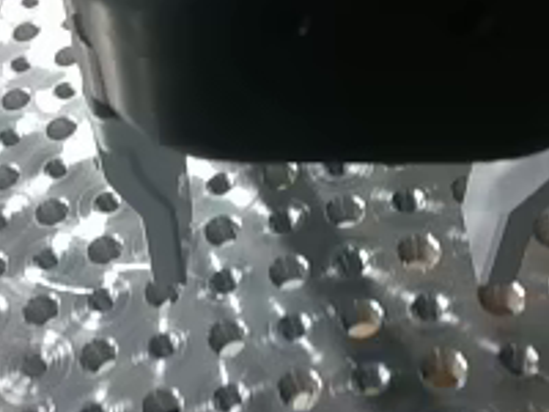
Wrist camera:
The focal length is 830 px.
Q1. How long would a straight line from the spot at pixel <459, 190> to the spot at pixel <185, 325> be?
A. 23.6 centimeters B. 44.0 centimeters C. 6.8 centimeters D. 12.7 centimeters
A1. C

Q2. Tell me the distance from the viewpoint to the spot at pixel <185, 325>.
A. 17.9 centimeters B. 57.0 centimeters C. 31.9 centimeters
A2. A

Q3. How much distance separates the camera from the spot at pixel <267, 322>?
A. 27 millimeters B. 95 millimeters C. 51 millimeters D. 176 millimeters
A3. D

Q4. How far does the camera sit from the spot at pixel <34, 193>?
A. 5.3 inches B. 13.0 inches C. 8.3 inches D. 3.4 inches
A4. C

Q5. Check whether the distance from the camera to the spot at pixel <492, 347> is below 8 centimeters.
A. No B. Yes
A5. A

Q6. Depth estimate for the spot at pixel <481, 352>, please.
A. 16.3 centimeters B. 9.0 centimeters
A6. A

